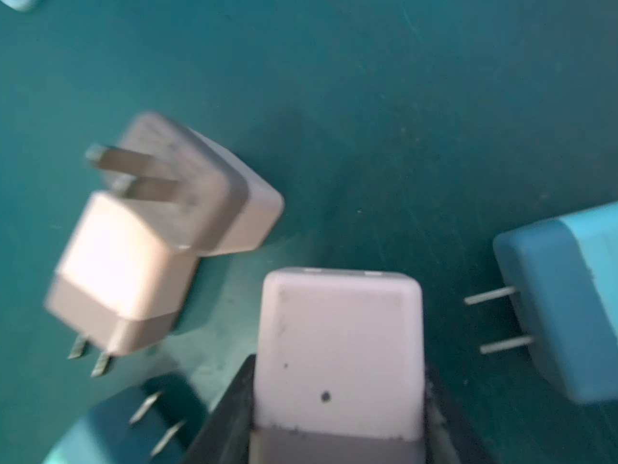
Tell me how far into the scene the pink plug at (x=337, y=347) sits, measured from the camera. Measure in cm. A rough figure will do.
Approx. 8 cm.
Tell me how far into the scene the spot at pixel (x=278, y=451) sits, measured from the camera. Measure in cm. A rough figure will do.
Approx. 8 cm.
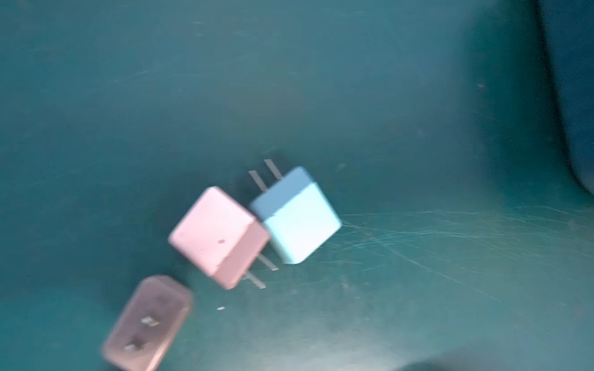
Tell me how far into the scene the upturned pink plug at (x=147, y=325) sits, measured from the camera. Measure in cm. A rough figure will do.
Approx. 13 cm.
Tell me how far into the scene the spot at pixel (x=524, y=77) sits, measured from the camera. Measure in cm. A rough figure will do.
Approx. 28 cm.
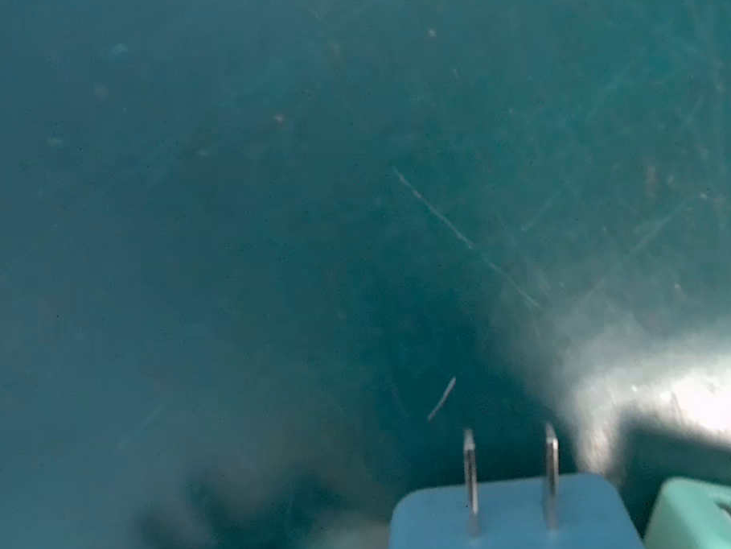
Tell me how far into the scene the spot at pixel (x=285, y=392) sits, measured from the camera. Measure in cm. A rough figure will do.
Approx. 11 cm.
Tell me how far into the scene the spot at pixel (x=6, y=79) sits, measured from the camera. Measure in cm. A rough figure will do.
Approx. 10 cm.
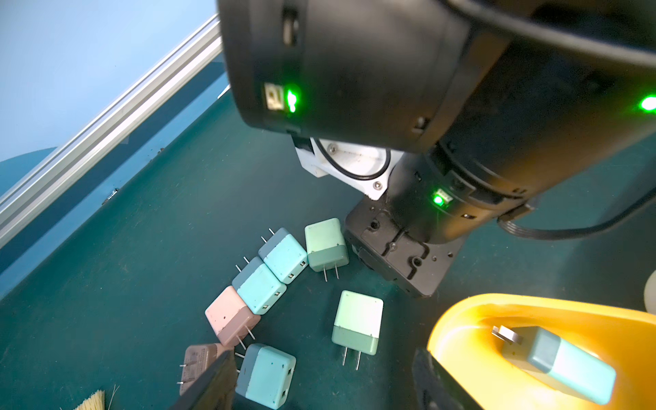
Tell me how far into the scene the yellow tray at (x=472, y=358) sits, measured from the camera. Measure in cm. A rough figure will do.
Approx. 19 cm.
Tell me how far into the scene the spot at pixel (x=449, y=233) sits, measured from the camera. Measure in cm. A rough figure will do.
Approx. 12 cm.
